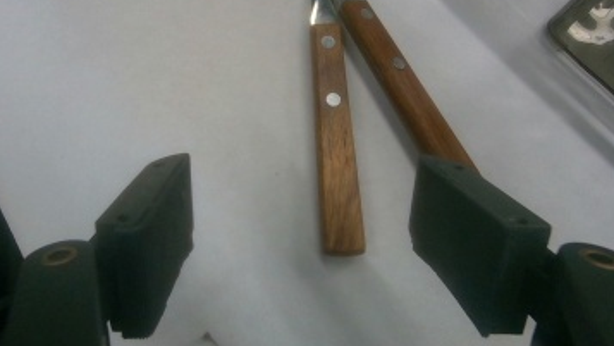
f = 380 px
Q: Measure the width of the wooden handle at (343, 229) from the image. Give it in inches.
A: Somewhere near 0.5 inches.
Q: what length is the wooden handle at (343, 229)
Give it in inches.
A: It measures roughly 3.8 inches.
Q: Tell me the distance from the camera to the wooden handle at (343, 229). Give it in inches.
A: The depth is 5.5 inches.
